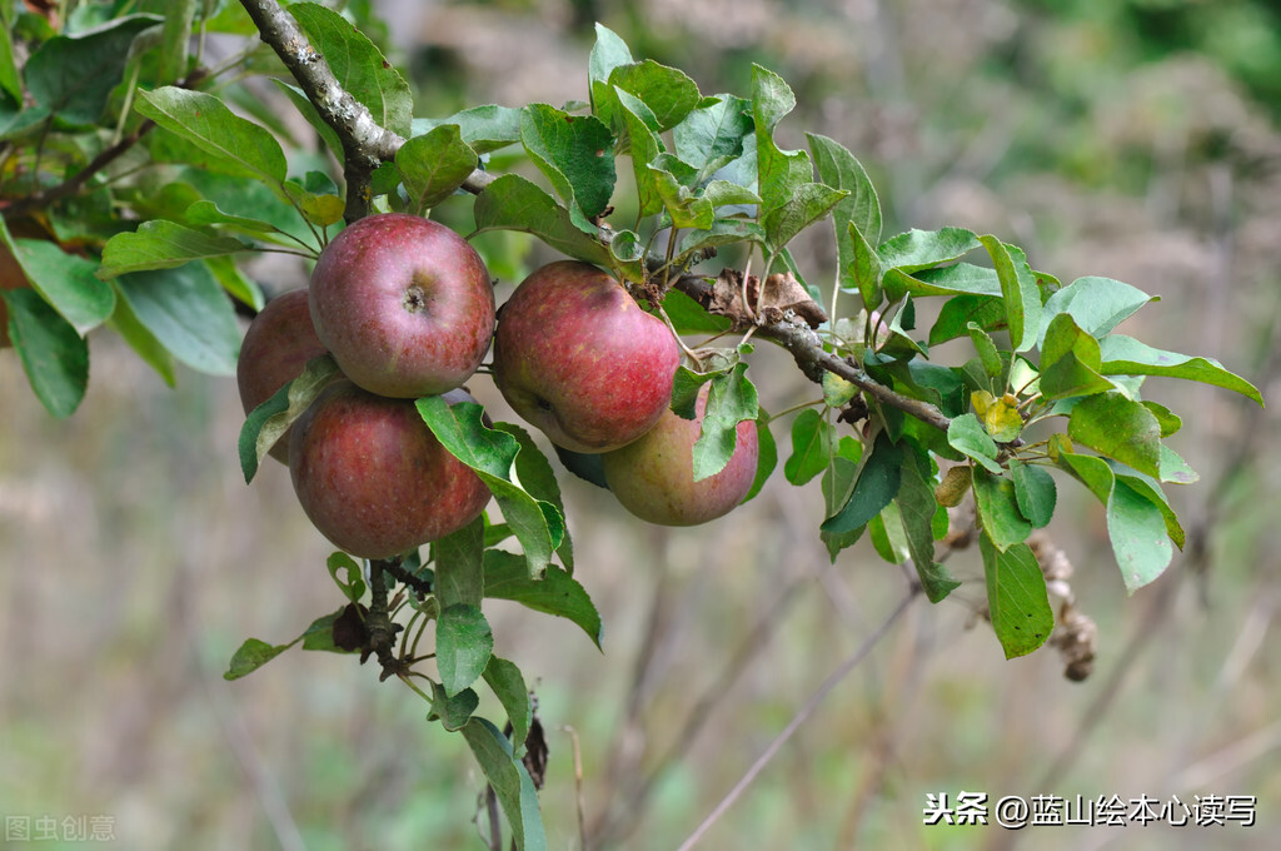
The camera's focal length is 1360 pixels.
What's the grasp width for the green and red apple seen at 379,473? Roughly 2.8 inches
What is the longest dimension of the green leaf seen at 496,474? Roughly 2.6 inches
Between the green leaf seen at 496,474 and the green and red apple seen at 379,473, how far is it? Roughly 2.0 inches
